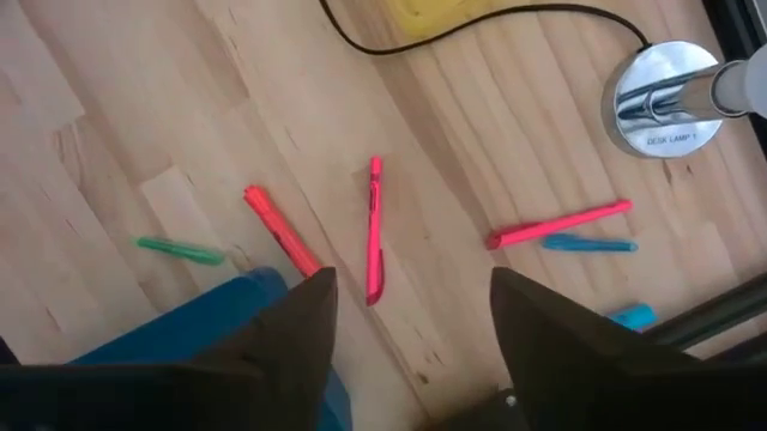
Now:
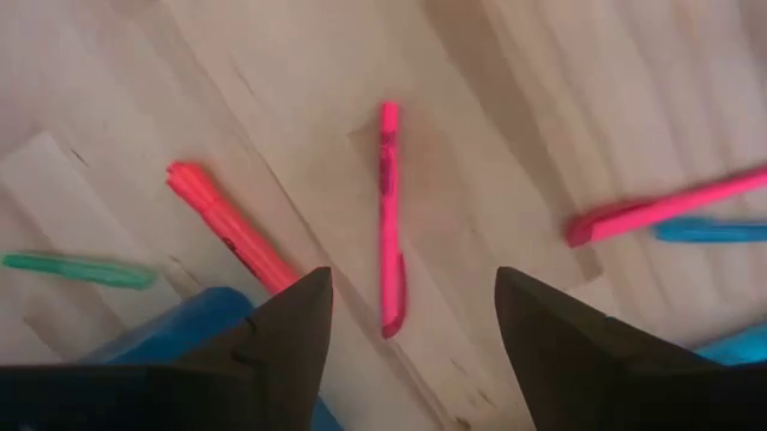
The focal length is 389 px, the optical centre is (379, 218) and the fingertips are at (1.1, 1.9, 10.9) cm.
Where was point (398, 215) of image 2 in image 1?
[380, 225]
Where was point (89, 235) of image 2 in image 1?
[189, 229]
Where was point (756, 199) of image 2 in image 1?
[607, 224]
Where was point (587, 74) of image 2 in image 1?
[493, 143]
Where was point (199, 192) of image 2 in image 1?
[262, 203]
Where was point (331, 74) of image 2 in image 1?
[343, 139]
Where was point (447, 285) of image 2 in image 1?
[410, 272]
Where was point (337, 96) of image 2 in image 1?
[345, 152]
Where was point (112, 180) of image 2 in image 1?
[209, 195]
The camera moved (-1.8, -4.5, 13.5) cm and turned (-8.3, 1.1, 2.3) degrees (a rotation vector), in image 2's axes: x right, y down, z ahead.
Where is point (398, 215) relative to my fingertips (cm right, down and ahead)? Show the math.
Match in image 1: (380, 225)
Lens distortion: small
Without the rotation = (380, 225) rotated by (8.3, -1.1, -2.3) degrees = (372, 168)
Parallax in y = 168 - 215 = -47 px
Pixels from centre = 168 - 218 = -50 px
Depth = (focal length * move down - pixels from centre * move ahead) / parallax = (389 * (-4.5) - (-50) * 13.5) / (-47) = (-1750.5 - (-675)) / (-47) = -1075.5 / (-47) = 22.9 cm
Right of the camera = (x - centre x) * depth / focal length = (398 - 379) * 22.9 / 389 = 1.1 cm
Down from the camera = (y - centre y) * depth / focal length = (215 - 218) * 22.9 / 389 = -0.2 cm
Offset = (right, down, depth) - fingertips = (1.1, -0.2, 22.9) - (1.1, 1.9, 10.9) = (0.0, -2.1, 12.0) cm
Would the fingertips close on that exact spot? no
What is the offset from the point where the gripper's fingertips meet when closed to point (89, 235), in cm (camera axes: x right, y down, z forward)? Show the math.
Match in image 1: (189, 229)
Lens distortion: small
Without the rotation = (189, 229) rotated by (8.3, -1.1, -2.3) degrees = (178, 180)
Parallax in x = 178 - 89 = 89 px
Pixels from centre = 178 - 379 = -201 px
Depth = (focal length * move right - pixels from centre * move ahead) / parallax = (389 * (-1.8) - (-201) * 13.5) / 89 = (-700.2 - (-2713.5)) / 89 = 2013.3 / 89 = 22.6 cm
Right of the camera ≈ -17.1 cm
Down from the camera ≈ 1.0 cm
Offset = (right, down, depth) - fingertips = (-17.1, 1.0, 22.6) - (1.1, 1.9, 10.9) = (-18.2, -0.9, 11.7) cm
Would the fingertips close on that exact spot? no
